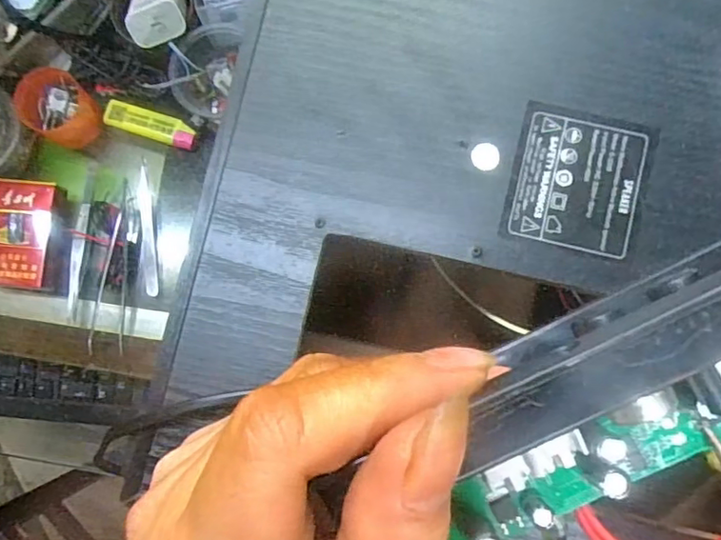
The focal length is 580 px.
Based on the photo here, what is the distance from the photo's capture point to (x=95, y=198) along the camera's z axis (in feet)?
1.554

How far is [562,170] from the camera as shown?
0.222 m

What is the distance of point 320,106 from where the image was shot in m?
0.221

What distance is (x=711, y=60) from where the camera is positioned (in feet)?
0.748

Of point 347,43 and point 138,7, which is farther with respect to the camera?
point 138,7

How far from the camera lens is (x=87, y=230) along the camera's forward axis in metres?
0.471

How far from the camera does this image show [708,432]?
0.159 metres

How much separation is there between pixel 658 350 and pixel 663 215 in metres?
0.106

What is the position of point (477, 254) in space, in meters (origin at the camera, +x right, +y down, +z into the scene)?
(0.043, -0.005, 0.216)

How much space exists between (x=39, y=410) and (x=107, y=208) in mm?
269

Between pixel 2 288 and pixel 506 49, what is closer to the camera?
pixel 506 49

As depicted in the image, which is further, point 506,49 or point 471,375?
point 506,49

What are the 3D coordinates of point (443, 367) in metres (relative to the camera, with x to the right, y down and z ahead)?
(0.017, 0.020, 0.121)

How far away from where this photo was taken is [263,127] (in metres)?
0.221

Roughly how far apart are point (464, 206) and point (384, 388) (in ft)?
0.392

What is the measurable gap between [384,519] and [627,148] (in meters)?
0.174

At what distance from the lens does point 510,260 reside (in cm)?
21.6

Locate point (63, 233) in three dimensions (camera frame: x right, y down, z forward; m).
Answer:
(-0.245, -0.030, 0.461)

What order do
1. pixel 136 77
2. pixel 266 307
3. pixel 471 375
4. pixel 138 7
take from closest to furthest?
pixel 471 375, pixel 266 307, pixel 138 7, pixel 136 77

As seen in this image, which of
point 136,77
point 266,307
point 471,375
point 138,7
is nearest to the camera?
point 471,375

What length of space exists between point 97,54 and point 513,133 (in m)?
0.391

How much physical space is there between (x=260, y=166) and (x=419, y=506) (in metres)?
0.146

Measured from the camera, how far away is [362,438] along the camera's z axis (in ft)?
0.369
